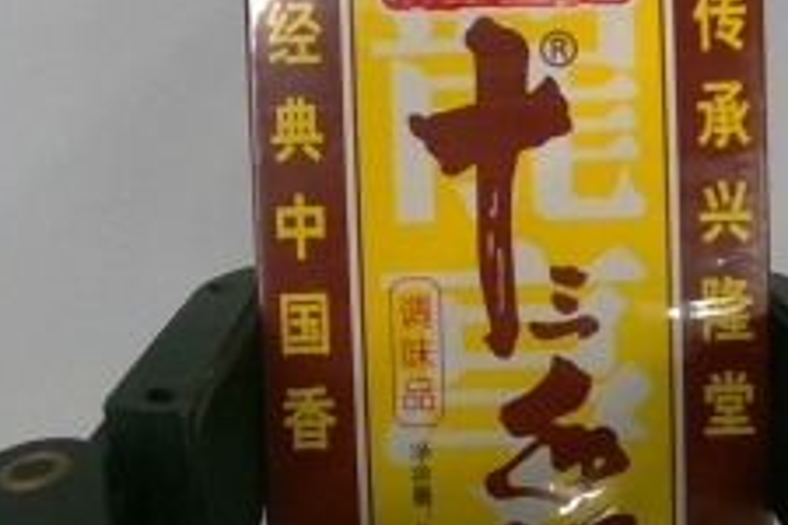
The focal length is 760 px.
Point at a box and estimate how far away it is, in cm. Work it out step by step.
Location: (509, 1)
Opposite edges: (256, 219), (764, 205)
Span in the image = √((764 − 256)² + (219 − 205)²) = 508 px
Real span ≈ 5.2 cm
Distance from the camera = focal length × real span ÷ span in the image = 760 × 5.2 ÷ 508 = 7.8 cm
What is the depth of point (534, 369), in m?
0.077
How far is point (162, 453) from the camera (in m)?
0.063
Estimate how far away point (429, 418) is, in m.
0.078
